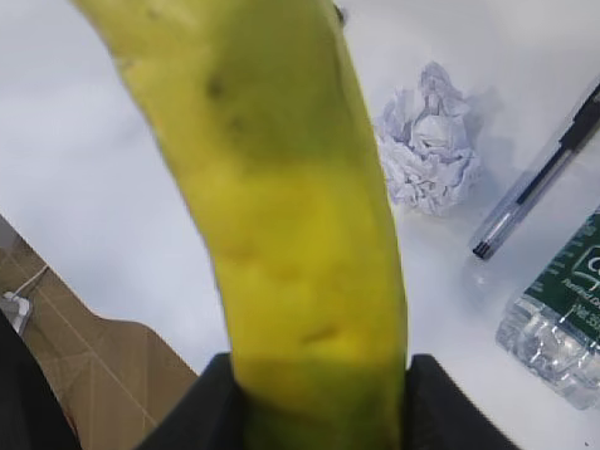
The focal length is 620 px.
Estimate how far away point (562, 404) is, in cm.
33.6
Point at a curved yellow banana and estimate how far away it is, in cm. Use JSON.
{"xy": [229, 52], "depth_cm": 7.5}
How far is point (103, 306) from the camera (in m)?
0.486
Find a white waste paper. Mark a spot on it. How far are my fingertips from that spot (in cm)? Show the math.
Where the fingertips would meet: at (319, 372), depth: about 12.1 cm
White waste paper: at (430, 162), depth: about 37.8 cm
Ahead = object depth - fingertip depth = 37.8 - 12.1 = 25.7 cm
Right of the fingertips: about 6.5 cm
Down from the fingertips: about -7.5 cm
Total distance = sqrt(ahead^2 + right^2 + down^2) = sqrt(25.7^2 + 6.5^2 + (-7.5)^2) = 27.5 cm
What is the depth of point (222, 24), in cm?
7.4
